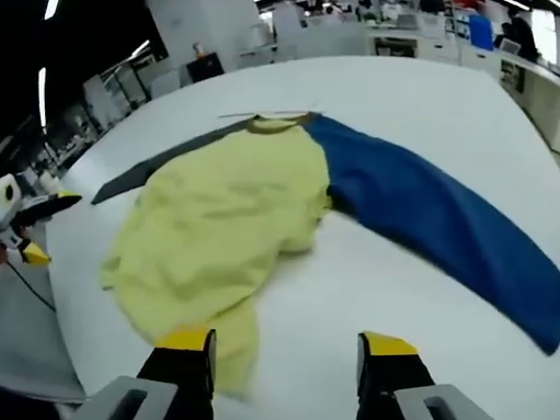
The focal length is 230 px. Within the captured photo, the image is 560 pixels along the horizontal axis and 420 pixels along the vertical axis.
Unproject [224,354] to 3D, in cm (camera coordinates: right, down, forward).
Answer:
(-4.4, 11.1, 15.1)

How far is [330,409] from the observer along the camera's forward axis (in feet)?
0.35

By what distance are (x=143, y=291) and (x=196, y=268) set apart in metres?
0.07

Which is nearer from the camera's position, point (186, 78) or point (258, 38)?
point (258, 38)

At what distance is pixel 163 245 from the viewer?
0.762ft

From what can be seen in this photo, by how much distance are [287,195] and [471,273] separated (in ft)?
0.60

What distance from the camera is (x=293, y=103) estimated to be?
1.504ft

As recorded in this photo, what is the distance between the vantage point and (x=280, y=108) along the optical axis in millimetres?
459

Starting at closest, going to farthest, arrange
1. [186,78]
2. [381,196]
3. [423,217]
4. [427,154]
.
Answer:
[423,217] < [381,196] < [427,154] < [186,78]

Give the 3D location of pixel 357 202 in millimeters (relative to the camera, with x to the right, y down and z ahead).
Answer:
(73, -8, 210)

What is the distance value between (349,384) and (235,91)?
30.75 inches

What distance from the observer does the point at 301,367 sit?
0.13m

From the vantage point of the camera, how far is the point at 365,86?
0.45 meters

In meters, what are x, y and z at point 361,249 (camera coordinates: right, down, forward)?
(0.065, 0.031, 0.177)

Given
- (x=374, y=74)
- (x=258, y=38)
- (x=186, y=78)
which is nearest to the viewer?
(x=374, y=74)

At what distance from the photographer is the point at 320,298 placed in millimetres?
163

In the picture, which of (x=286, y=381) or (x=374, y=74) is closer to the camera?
(x=286, y=381)

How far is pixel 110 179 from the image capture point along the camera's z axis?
0.53 meters

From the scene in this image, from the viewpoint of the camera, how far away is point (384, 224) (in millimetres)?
188

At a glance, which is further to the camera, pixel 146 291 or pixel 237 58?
pixel 237 58

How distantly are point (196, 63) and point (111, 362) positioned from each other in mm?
2984

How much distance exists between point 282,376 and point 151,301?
0.503 feet

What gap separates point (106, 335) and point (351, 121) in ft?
1.52
